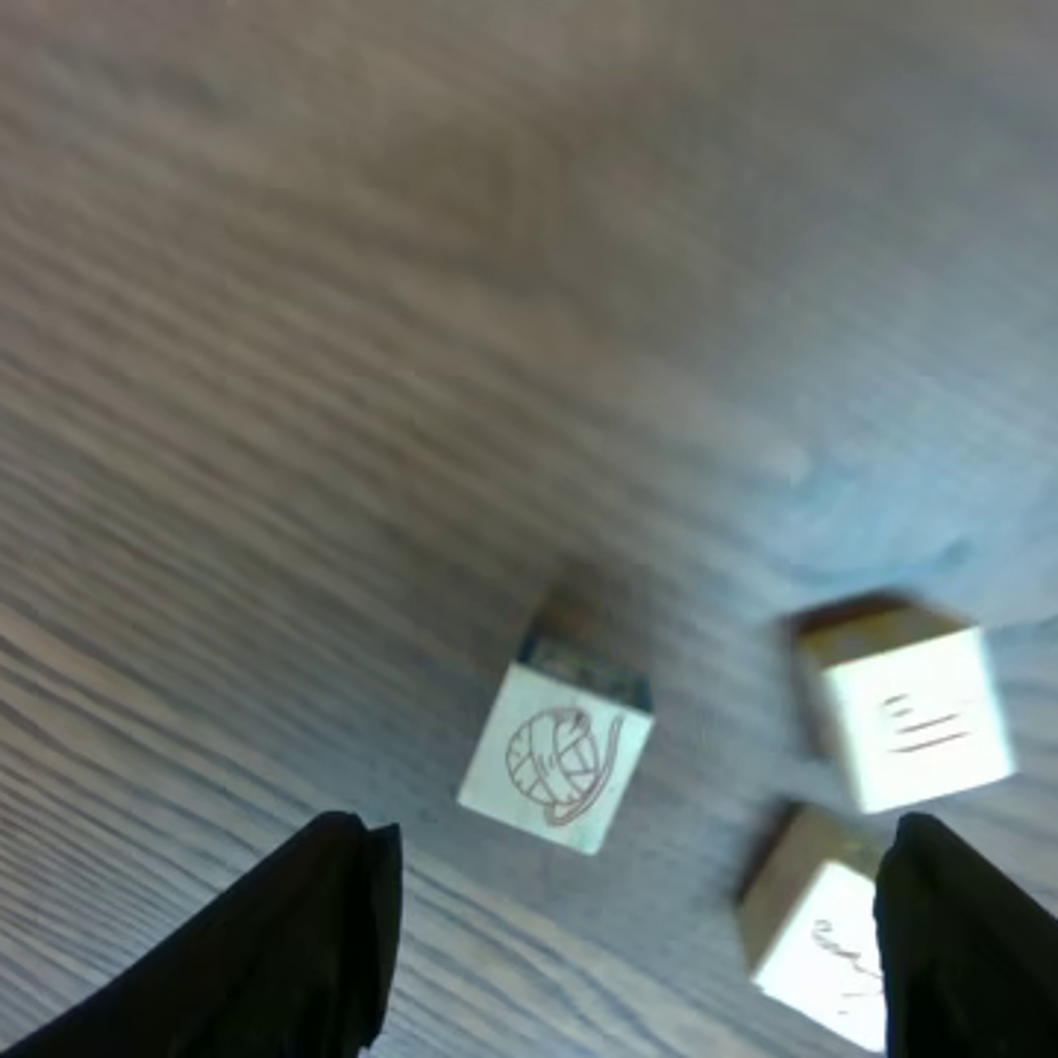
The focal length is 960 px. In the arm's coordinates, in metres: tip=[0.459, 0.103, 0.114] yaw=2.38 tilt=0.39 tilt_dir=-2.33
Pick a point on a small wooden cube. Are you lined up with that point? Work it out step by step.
Small wooden cube: pixel (574, 709)
Where the gripper would land: (603, 669)
Error right in the picture ≈ -0.005 m
Error up in the picture ≈ -0.006 m
Picture right, in the arm's axes = (cos(yaw), sin(yaw)) = (cos(2.38), sin(2.38)) = (-0.724, 0.690)
Picture up, in the arm's axes = (-sin(yaw), cos(yaw)) = (-0.690, -0.724)
Move = error right × picture right + error up × picture up = -0.005 × (-0.724, 0.690) + (-0.006) × (-0.690, -0.724) = (0.008, 0.001) m
Target = tip + move = (0.459, 0.103) + (0.008, 0.001) = (0.467, 0.104) m
Length of the move = √(0.008² + 0.001²) = 0.008 m
Lined up (within 0.02 m)? 0.008 < 0.02, so yes
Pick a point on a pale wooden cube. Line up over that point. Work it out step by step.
Pale wooden cube: pixel (809, 906)
Where the gripper would land: (603, 669)
Error right in the picture ≈ 0.041 m
Error up in the picture ≈ -0.044 m
Picture right, in the arm's axes = (cos(yaw), sin(yaw)) = (cos(2.38), sin(2.38)) = (-0.724, 0.690)
Picture up, in the arm's axes = (-sin(yaw), cos(yaw)) = (-0.690, -0.724)
Move = error right × picture right + error up × picture up = 0.041 × (-0.724, 0.690) + (-0.044) × (-0.690, -0.724) = (0.001, 0.060) m
Target = tip + move = (0.459, 0.103) + (0.001, 0.060) = (0.460, 0.163) m
Length of the move = √(0.001² + 0.060²) = 0.060 m
Lined up already (within 0.02 m)? 0.060 ≥ 0.02, so no
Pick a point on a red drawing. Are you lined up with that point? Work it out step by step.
Red drawing: pixel (559, 765)
Where the gripper would land: (603, 669)
Error right in the picture ≈ -0.007 m
Error up in the picture ≈ -0.017 m
Picture right, in the arm's axes = (cos(yaw), sin(yaw)) = (cos(2.38), sin(2.38)) = (-0.724, 0.690)
Picture up, in the arm's axes = (-sin(yaw), cos(yaw)) = (-0.690, -0.724)
Move = error right × picture right + error up × picture up = -0.007 × (-0.724, 0.690) + (-0.017) × (-0.690, -0.724) = (0.017, 0.007) m
Target = tip + move = (0.459, 0.103) + (0.017, 0.007) = (0.476, 0.110) m
Length of the move = √(0.017² + 0.007²) = 0.018 m
Lined up (within 0.02 m)? 0.018 < 0.02, so yes
